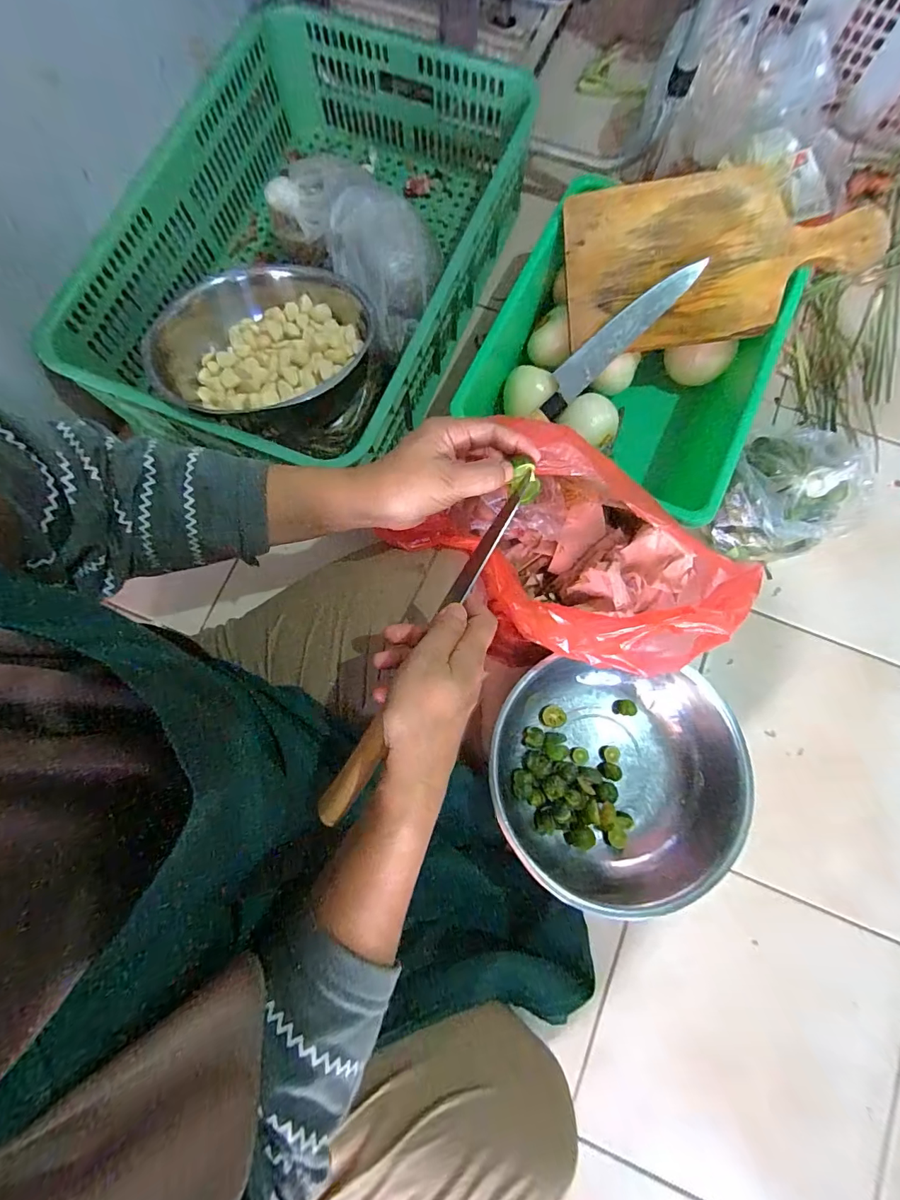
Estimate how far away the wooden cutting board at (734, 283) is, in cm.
50.4
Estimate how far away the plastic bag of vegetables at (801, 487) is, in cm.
51.9
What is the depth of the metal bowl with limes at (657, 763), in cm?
48.6
